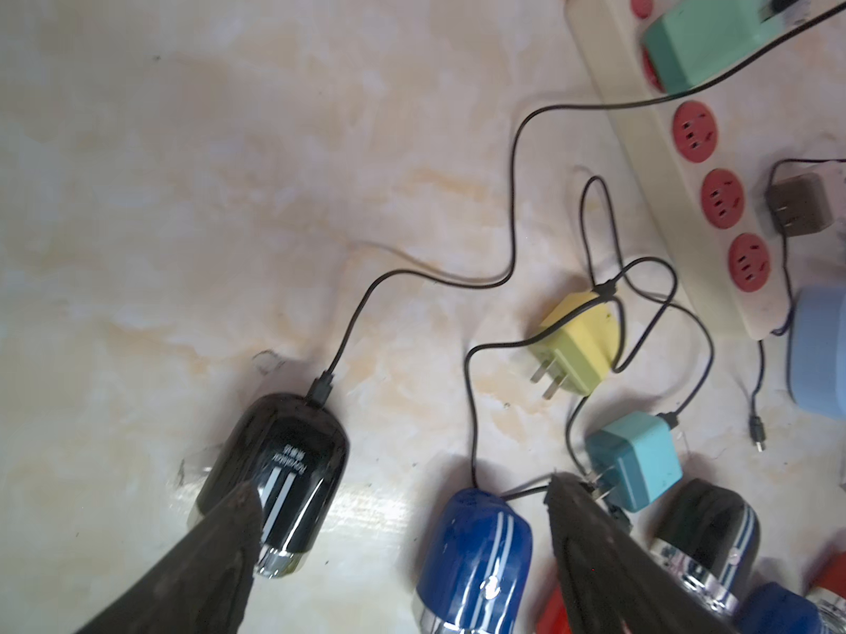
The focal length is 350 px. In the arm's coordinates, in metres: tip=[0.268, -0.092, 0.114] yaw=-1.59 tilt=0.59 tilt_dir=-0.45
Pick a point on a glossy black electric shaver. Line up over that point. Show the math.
Glossy black electric shaver: pixel (282, 466)
Spot straight below the gripper: (350, 415)
Offset right in the image ~ -0.033 m
Offset up in the image ~ -0.012 m
Image right, in the arm's axes = (cos(yaw), sin(yaw)) = (cos(-1.59), sin(-1.59)) = (-0.019, -1.000)
Image up, in the arm's axes = (-sin(yaw), cos(yaw)) = (1.000, -0.019)
Move = offset right * image right + offset up * image up = -0.033 * (-0.019, -1.000) + (-0.012) * (1.000, -0.019) = (-0.011, 0.033) m
Goal = tip + move = (0.268, -0.092) + (-0.011, 0.033) = (0.257, -0.059) m
Distance to move = sqrt((-0.011)**2 + 0.033**2) = 0.035 m
Already lined up (within 0.02 m)? 0.035 >= 0.02, so no
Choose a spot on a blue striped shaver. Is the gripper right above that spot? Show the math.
Blue striped shaver: pixel (474, 549)
Spot straight below the gripper: (350, 415)
Offset right in the image ~ 0.059 m
Offset up in the image ~ -0.060 m
Image right, in the arm's axes = (cos(yaw), sin(yaw)) = (cos(-1.59), sin(-1.59)) = (-0.019, -1.000)
Image up, in the arm's axes = (-sin(yaw), cos(yaw)) = (1.000, -0.019)
Move = offset right * image right + offset up * image up = 0.059 * (-0.019, -1.000) + (-0.060) * (1.000, -0.019) = (-0.061, -0.058) m
Goal = tip + move = (0.268, -0.092) + (-0.061, -0.058) = (0.207, -0.150) m
Distance to move = sqrt((-0.061)**2 + (-0.058)**2) = 0.084 m
Lined up (within 0.02 m)? 0.084 >= 0.02, so no
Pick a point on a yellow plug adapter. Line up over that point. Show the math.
Yellow plug adapter: pixel (578, 344)
Spot straight below the gripper: (350, 415)
Offset right in the image ~ 0.127 m
Offset up in the image ~ 0.035 m
Image right, in the arm's axes = (cos(yaw), sin(yaw)) = (cos(-1.59), sin(-1.59)) = (-0.019, -1.000)
Image up, in the arm's axes = (-sin(yaw), cos(yaw)) = (1.000, -0.019)
Move = offset right * image right + offset up * image up = 0.127 * (-0.019, -1.000) + 0.035 * (1.000, -0.019) = (0.033, -0.128) m
Goal = tip + move = (0.268, -0.092) + (0.033, -0.128) = (0.301, -0.220) m
Distance to move = sqrt(0.033**2 + (-0.128)**2) = 0.132 m
Already lined up (within 0.02 m)? 0.132 >= 0.02, so no
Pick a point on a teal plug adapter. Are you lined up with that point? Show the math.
Teal plug adapter: pixel (636, 461)
Spot straight below the gripper: (350, 415)
Offset right in the image ~ 0.170 m
Offset up in the image ~ -0.032 m
Image right, in the arm's axes = (cos(yaw), sin(yaw)) = (cos(-1.59), sin(-1.59)) = (-0.019, -1.000)
Image up, in the arm's axes = (-sin(yaw), cos(yaw)) = (1.000, -0.019)
Move = offset right * image right + offset up * image up = 0.170 * (-0.019, -1.000) + (-0.032) * (1.000, -0.019) = (-0.035, -0.169) m
Goal = tip + move = (0.268, -0.092) + (-0.035, -0.169) = (0.233, -0.261) m
Distance to move = sqrt((-0.035)**2 + (-0.169)**2) = 0.173 m
Lined up (within 0.02 m)? 0.173 >= 0.02, so no
